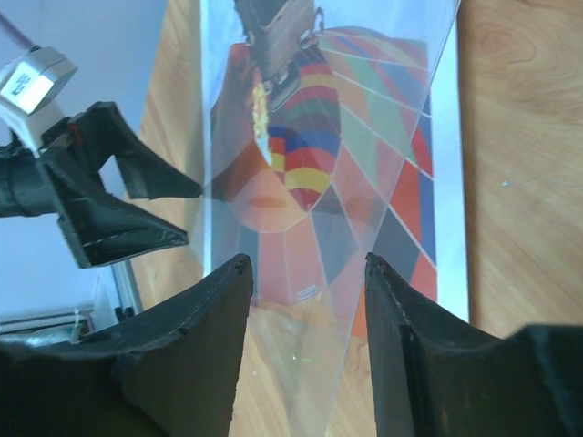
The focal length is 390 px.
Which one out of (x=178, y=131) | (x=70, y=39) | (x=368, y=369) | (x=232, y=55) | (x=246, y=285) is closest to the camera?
(x=246, y=285)

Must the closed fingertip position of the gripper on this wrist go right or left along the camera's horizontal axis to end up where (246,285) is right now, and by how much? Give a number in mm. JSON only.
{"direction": "left", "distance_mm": 20}

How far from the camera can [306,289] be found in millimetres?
279

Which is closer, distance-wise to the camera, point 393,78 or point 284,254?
point 393,78

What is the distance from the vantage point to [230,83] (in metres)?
0.370

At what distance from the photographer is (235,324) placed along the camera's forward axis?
124 millimetres

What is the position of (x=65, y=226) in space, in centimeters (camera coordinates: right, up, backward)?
(-17.2, -0.6, -30.9)

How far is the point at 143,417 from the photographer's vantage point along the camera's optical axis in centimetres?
6.6

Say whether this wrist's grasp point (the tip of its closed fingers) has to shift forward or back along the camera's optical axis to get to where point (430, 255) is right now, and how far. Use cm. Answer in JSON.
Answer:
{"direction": "forward", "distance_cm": 4.6}

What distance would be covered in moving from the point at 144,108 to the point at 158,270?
0.251 meters

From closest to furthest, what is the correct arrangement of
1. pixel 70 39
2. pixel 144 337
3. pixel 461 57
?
1. pixel 144 337
2. pixel 461 57
3. pixel 70 39

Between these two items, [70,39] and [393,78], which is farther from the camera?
[70,39]

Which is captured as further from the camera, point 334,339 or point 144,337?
point 334,339

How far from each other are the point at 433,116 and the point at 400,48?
4.6 centimetres

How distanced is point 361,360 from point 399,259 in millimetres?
74

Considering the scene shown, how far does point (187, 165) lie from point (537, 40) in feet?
1.246

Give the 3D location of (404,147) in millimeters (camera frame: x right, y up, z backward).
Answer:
(62, 39, -207)

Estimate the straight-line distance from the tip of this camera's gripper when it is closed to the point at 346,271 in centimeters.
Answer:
10.2

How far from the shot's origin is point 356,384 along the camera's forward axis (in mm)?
244

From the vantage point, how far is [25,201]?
0.337 metres

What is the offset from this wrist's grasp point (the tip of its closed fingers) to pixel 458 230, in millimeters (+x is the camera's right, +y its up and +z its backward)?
(76, 11, -33)

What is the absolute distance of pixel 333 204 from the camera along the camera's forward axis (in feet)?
0.835

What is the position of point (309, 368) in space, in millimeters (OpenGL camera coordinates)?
(13, -109, -284)

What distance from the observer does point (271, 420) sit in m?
0.328

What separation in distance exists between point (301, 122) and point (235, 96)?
0.110 metres

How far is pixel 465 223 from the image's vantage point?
0.181 m

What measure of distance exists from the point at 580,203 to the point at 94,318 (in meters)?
0.977
